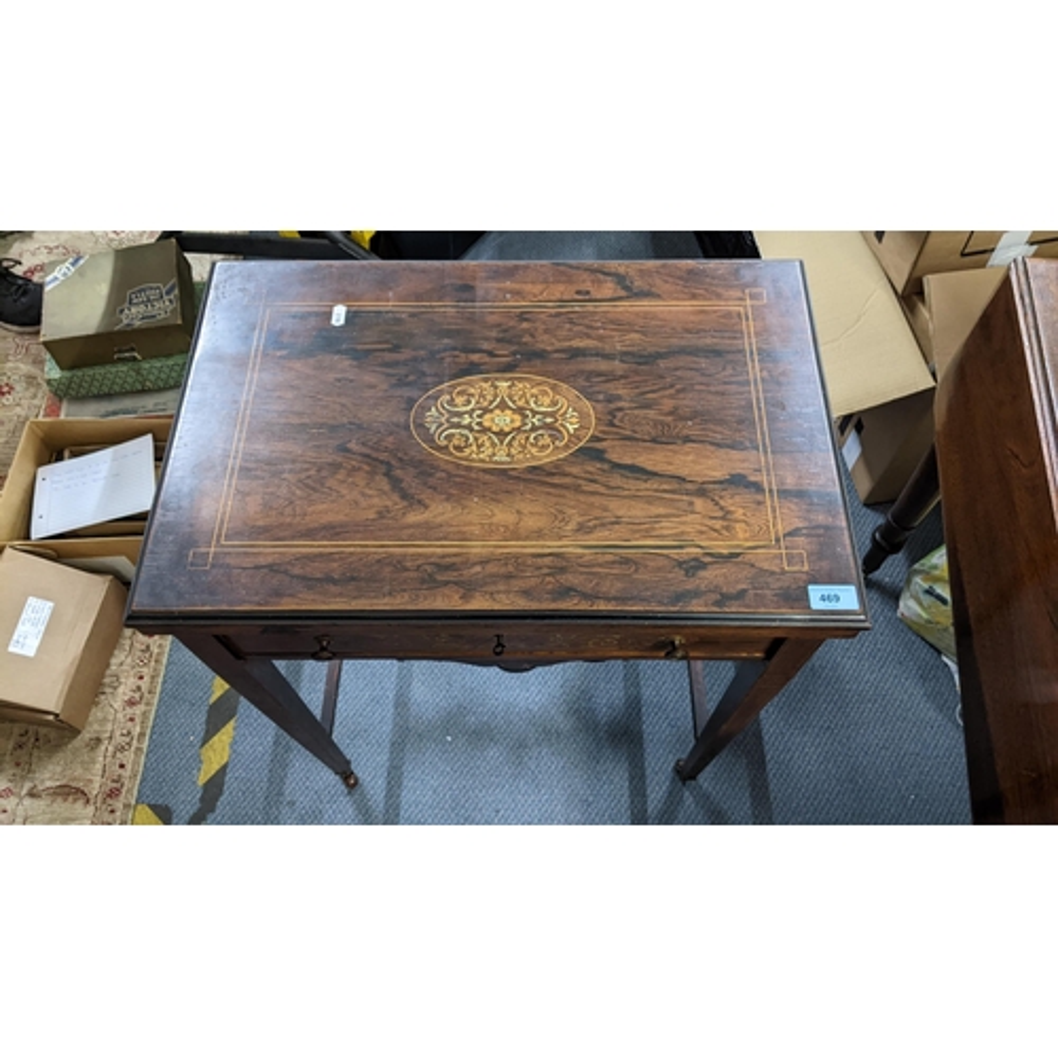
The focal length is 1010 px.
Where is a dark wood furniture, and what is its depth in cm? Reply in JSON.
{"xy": [502, 477], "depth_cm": 89.7}
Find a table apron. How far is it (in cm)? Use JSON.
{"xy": [498, 642], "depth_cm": 88.6}
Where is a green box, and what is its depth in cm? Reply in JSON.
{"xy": [119, 305], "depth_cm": 134.7}
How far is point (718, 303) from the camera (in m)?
0.976
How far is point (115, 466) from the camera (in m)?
1.266
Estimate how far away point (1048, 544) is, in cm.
87.2
